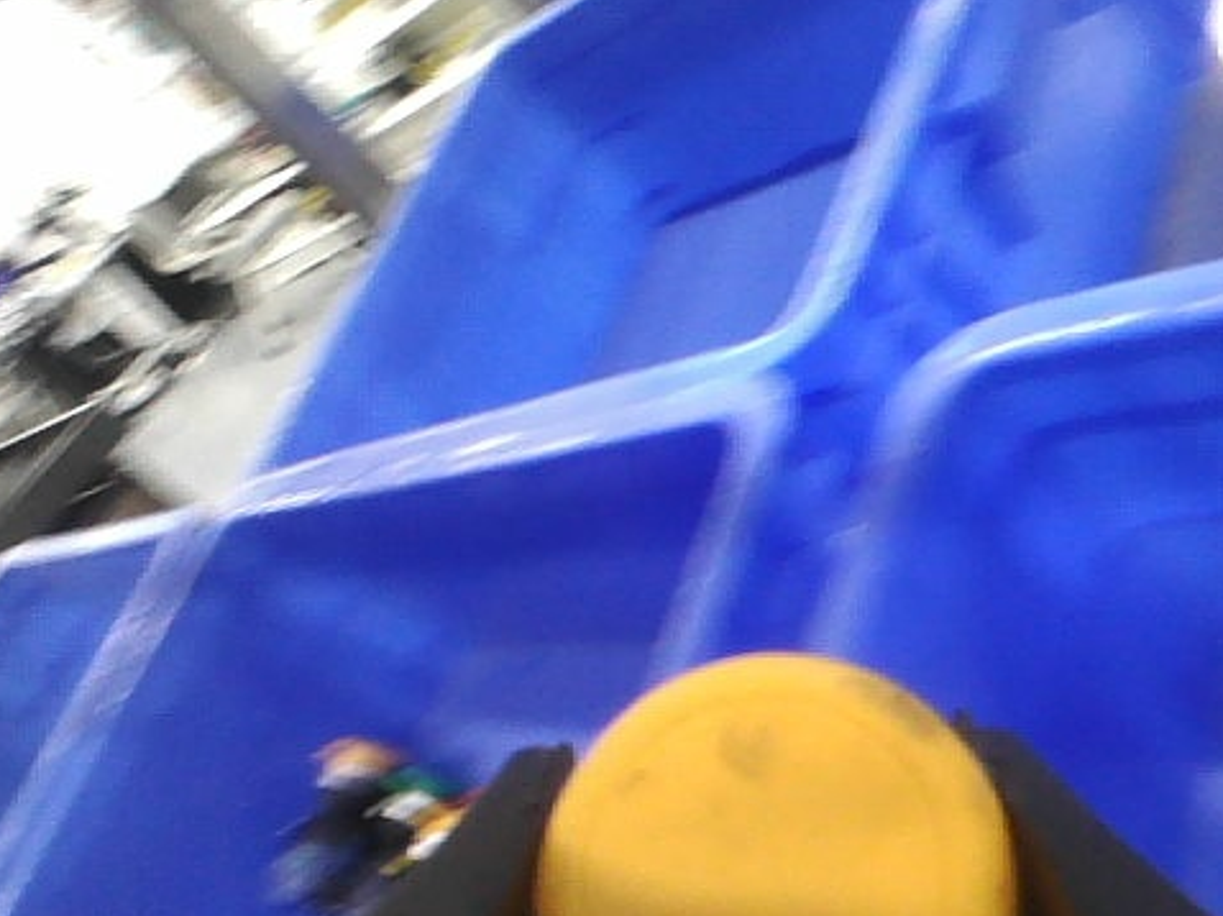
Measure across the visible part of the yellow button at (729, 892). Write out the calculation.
Actual size ~ 3.5 cm
Endpoints: (538, 892), (1017, 892)
Size in pixels = 1017 - 538 = 479 px
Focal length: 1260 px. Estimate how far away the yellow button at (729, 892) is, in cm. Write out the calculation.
Distance = focal length * actual size / size in pixels = 1260 * 3.5 / 479 = 9.2 cm
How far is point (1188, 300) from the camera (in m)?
0.28
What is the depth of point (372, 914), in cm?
8.5
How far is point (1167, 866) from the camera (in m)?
0.37
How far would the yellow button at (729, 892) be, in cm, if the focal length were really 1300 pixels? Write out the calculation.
Distance = focal length * actual size / size in pixels = 1300 * 3.5 / 479 = 9.5 cm
